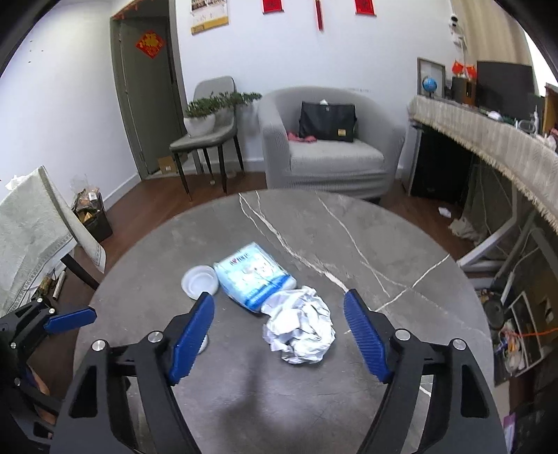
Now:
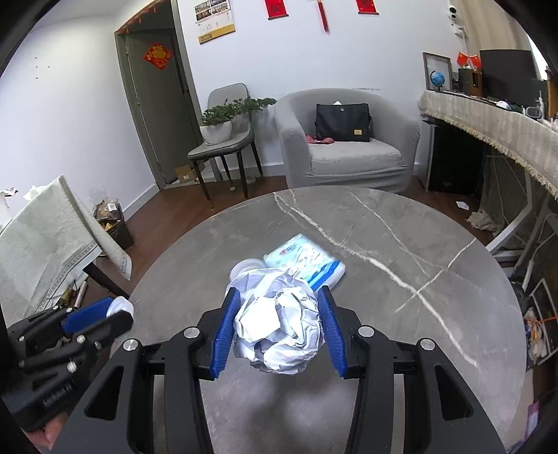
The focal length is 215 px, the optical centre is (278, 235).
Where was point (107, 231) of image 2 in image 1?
[85, 221]
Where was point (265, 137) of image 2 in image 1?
[248, 132]
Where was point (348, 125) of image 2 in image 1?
[332, 125]
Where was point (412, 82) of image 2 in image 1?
[403, 87]
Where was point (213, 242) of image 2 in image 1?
[174, 243]
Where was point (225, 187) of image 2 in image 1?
[205, 180]
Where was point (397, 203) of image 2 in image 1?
[367, 212]
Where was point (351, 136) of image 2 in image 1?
[335, 136]
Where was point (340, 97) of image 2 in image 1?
[327, 96]
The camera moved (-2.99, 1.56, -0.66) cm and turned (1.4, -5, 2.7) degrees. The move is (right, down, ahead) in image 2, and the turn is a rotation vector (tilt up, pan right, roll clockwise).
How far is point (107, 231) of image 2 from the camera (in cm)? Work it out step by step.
Match in image 1: (85, 221)
Lens distortion: too large to triangulate
Depth ≈ 118.9 cm
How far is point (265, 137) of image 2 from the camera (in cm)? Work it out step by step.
Match in image 1: (248, 132)
Lens distortion: too large to triangulate
Depth ≈ 156.3 cm
